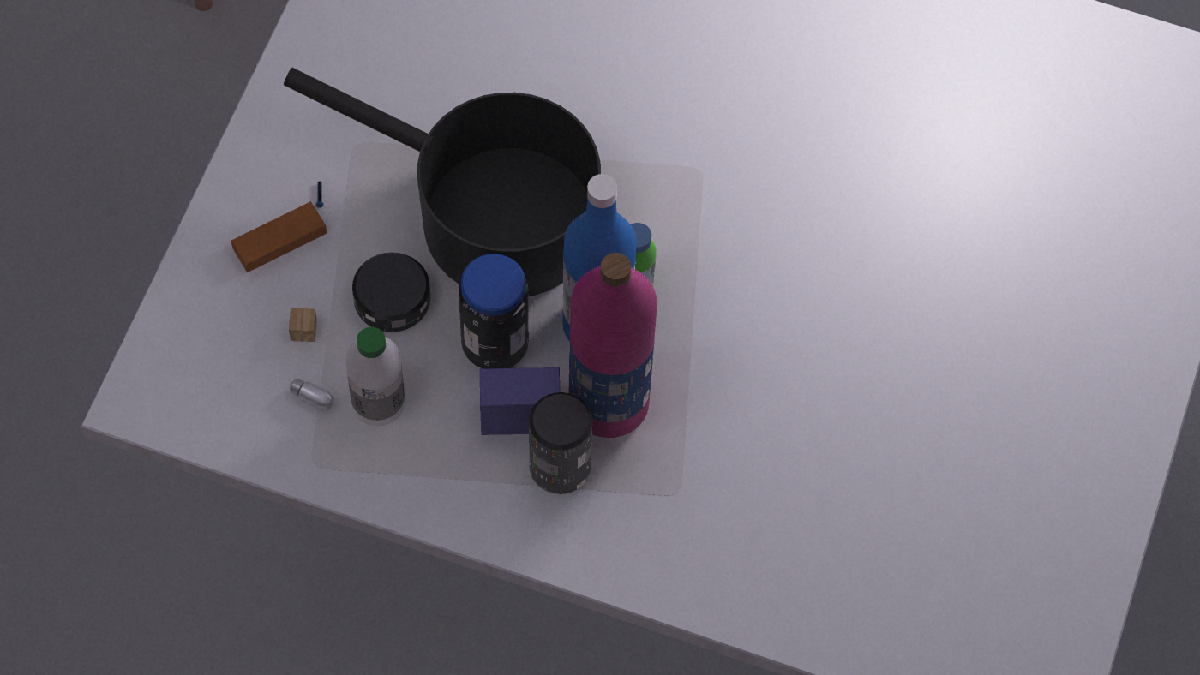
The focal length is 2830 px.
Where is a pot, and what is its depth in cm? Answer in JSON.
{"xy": [489, 176], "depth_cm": 319.2}
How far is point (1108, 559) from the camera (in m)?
3.001
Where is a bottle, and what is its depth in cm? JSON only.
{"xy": [375, 378], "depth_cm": 295.6}
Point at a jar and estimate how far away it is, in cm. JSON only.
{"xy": [494, 312], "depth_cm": 296.2}
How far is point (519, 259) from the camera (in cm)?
304.1
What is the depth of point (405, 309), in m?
3.079
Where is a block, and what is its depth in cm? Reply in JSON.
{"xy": [279, 236], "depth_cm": 313.4}
